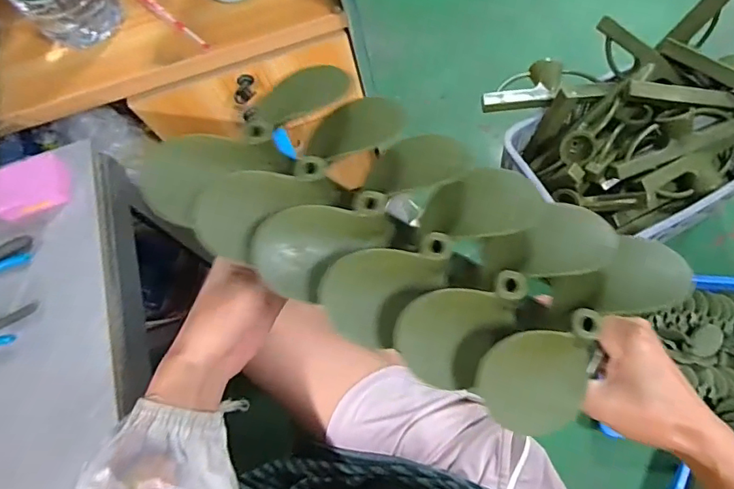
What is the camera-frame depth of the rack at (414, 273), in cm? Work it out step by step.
Opposite edges: (152, 147), (589, 383)
Real size parallel to the image plane ~ 33.3 cm
Apparent size = sqrt((589 - 152)**2 + (383 - 147)**2) = 497 px
Focal length ~ 490 px
Depth = focal length * real size / apparent size = 490 * 33.3 / 497 = 32.8 cm
